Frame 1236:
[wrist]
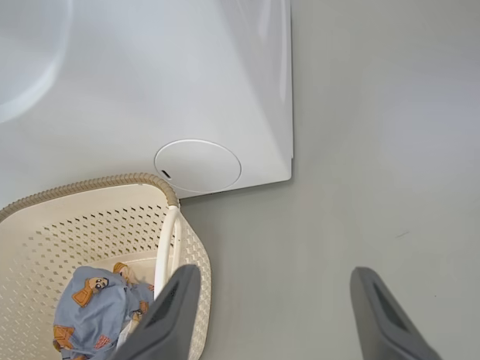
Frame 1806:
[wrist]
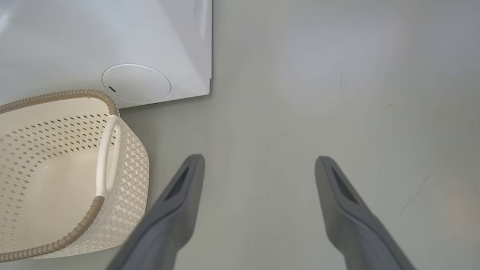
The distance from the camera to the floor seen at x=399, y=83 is 45.4 centimetres.
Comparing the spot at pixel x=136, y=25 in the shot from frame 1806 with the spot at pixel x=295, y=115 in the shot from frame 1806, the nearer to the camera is the spot at pixel x=136, y=25 in the shot from frame 1806.
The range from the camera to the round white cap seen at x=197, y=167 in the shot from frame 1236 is 48.5 centimetres.
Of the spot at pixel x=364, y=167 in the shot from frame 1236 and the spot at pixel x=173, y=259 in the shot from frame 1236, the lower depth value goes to the spot at pixel x=173, y=259 in the shot from frame 1236.
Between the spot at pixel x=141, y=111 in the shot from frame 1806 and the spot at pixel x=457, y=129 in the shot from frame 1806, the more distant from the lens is the spot at pixel x=141, y=111 in the shot from frame 1806.
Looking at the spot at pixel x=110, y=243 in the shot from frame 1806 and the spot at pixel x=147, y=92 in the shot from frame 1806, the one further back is the spot at pixel x=147, y=92 in the shot from frame 1806.
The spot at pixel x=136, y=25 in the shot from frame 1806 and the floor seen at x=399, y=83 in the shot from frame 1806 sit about 41.5 centimetres from each other.
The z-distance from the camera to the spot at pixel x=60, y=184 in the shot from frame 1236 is 52.9 centimetres.
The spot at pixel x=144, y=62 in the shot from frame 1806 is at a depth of 41.9 centimetres.
